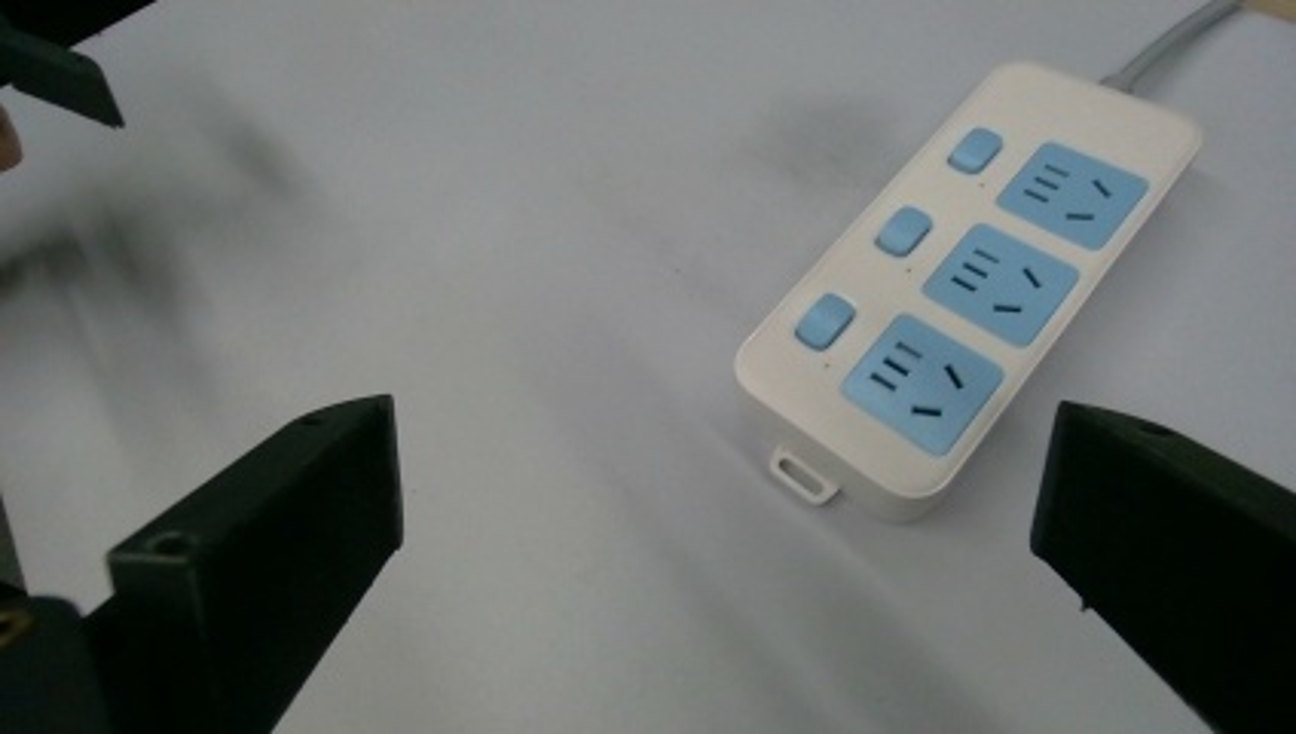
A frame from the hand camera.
1. If this photo were mirrored side-to-side, on which side of centre would the power strip be: left or right?
left
2. Which half of the frame is the better place to drop a tool that must not touch the power strip, right or left?
left
